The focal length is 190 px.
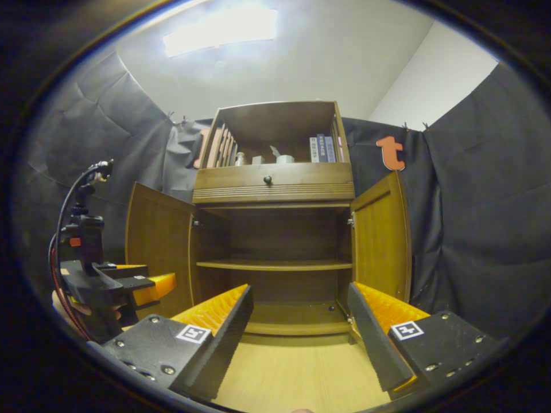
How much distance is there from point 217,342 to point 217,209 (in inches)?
26.14

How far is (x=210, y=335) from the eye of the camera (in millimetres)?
69

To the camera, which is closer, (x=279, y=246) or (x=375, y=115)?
(x=279, y=246)

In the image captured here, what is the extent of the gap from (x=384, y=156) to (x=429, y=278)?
0.929m

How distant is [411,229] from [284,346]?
3.086ft

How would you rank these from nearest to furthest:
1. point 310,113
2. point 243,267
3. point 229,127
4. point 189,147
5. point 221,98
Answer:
point 243,267 → point 310,113 → point 229,127 → point 189,147 → point 221,98

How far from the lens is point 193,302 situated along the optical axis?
53.0 centimetres

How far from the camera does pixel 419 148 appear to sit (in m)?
0.963

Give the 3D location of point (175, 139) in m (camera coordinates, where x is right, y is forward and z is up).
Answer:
(-0.691, 1.054, 0.511)

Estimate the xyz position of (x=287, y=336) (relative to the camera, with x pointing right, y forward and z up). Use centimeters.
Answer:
(3.0, 58.9, -61.6)

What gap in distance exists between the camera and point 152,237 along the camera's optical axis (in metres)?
0.413

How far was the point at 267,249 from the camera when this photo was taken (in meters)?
0.910

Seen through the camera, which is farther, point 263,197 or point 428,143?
point 428,143

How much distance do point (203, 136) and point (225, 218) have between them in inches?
26.72

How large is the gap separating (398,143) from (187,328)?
4.630 feet

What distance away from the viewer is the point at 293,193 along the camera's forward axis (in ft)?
1.891

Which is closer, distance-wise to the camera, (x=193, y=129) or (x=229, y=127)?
(x=229, y=127)

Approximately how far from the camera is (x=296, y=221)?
36.60 inches

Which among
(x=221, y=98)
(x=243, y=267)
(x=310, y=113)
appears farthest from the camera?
(x=221, y=98)

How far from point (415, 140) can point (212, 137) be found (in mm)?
1342

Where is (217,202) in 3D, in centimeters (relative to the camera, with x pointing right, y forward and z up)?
(-19.7, 60.2, 1.5)

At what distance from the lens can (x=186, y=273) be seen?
1.759 ft

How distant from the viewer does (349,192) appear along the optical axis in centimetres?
55.3
